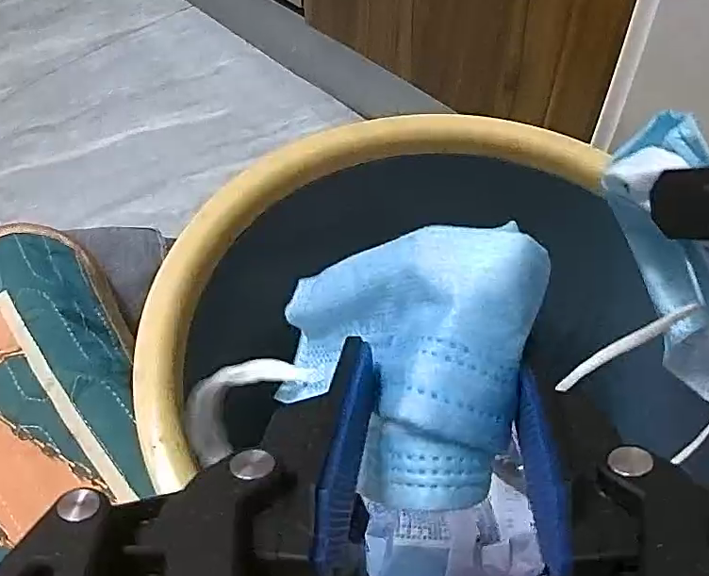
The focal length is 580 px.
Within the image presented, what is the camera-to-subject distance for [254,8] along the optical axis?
730 mm

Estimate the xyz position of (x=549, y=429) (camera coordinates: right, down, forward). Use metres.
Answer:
(0.029, 0.023, 0.085)

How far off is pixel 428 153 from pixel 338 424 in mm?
217

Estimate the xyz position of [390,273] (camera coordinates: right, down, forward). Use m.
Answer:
(0.008, -0.003, 0.121)

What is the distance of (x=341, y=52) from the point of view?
2.078ft

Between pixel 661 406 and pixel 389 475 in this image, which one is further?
pixel 661 406

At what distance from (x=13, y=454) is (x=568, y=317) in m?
0.299

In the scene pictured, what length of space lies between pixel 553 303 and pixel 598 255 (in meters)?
0.051

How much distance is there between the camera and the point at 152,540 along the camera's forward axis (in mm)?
71

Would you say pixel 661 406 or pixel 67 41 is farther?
pixel 67 41

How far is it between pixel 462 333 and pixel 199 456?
0.124 metres

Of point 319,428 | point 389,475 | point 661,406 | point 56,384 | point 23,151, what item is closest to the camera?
point 319,428

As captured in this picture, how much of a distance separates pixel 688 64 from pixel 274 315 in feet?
0.791

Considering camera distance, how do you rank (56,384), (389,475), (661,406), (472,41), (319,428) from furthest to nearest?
(472,41) > (661,406) > (56,384) > (389,475) > (319,428)

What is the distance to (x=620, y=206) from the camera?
6.03 inches

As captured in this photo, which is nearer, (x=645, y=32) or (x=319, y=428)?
(x=319, y=428)

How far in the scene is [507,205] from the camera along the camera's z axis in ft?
0.977

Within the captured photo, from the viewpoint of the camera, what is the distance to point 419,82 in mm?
553

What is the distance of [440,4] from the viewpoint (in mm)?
467

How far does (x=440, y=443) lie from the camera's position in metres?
0.104

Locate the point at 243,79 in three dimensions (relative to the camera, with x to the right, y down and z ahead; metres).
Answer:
(-0.155, -0.275, 0.740)

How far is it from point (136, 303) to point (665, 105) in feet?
1.041

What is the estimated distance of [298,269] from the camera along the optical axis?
0.965ft
